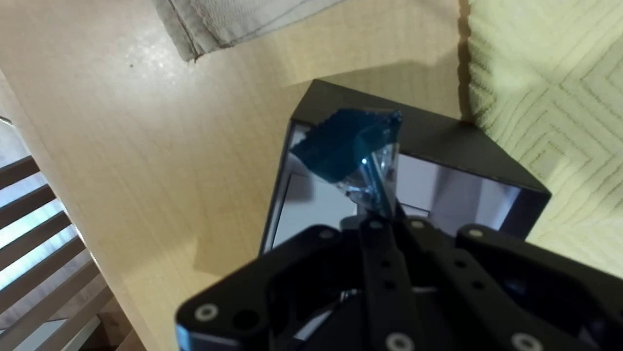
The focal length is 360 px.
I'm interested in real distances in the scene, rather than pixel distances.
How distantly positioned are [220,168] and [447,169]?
187mm

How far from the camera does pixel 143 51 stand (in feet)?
0.842

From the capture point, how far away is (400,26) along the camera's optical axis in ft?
0.765

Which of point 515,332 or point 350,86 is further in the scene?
point 350,86

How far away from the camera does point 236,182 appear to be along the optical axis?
0.293 metres

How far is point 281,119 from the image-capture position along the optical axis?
26.7cm

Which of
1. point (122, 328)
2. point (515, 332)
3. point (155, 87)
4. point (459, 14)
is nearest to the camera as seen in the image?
point (515, 332)

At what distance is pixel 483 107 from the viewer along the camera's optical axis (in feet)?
0.776

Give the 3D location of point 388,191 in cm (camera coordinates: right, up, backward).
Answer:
(2.7, -0.6, -13.1)

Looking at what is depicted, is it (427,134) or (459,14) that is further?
(459,14)

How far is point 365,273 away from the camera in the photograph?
0.308 ft

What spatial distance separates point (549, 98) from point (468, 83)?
5.1 cm

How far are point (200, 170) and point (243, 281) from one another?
0.212 metres

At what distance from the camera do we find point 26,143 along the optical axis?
0.296m

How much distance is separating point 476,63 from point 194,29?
7.36 inches

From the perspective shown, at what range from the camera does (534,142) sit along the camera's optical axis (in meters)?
0.247

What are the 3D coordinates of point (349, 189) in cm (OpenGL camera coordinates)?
(1.3, -0.5, -13.1)

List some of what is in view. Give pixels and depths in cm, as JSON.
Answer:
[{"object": "wrapper", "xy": [348, 144], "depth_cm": 12.3}]
